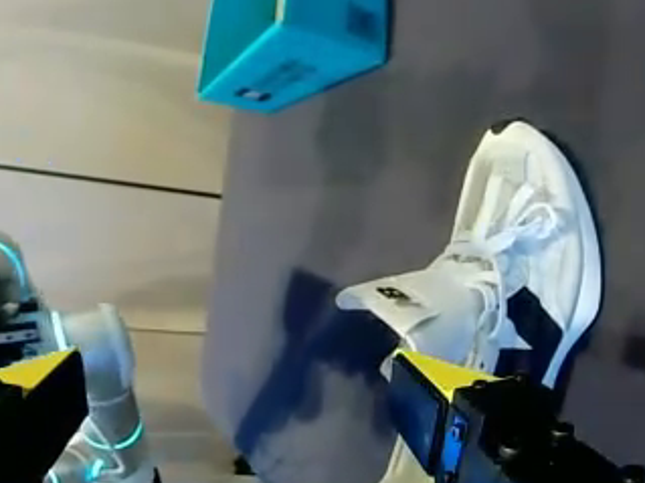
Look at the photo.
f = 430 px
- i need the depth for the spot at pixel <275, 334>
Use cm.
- 66.8 cm
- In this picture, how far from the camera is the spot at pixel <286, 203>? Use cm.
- 67.9 cm
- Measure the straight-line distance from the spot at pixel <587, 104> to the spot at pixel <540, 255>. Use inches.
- 4.8 in
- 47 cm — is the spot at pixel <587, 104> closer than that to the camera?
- Yes
